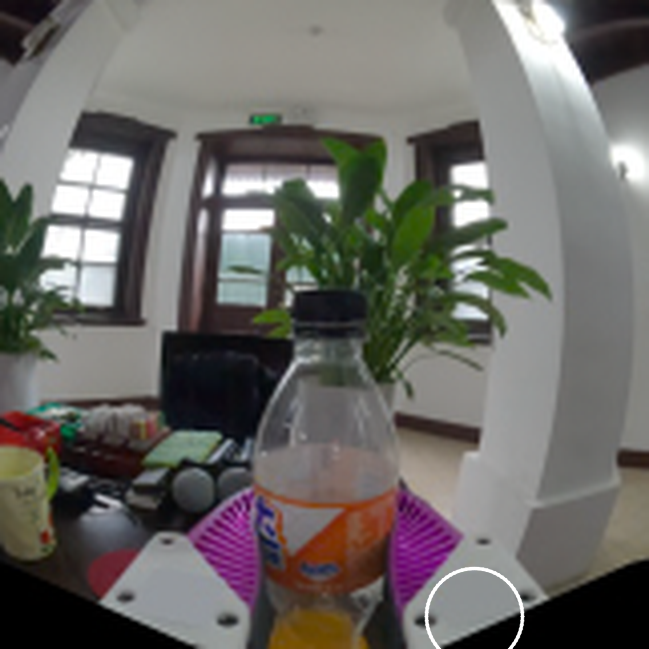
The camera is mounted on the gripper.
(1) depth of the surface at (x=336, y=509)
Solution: 0.091 m
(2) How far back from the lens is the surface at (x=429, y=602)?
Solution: 0.061 m
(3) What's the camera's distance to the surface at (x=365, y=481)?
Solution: 0.094 m
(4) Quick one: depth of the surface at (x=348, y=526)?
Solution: 0.091 m
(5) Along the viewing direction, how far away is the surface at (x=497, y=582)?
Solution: 0.063 m
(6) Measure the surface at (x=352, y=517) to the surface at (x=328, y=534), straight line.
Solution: 0.009 m
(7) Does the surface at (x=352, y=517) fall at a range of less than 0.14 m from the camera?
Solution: yes
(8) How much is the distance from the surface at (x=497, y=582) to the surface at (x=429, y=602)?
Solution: 0.020 m
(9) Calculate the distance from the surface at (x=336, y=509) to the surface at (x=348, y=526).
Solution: 0.007 m
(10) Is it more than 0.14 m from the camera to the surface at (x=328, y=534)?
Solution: no
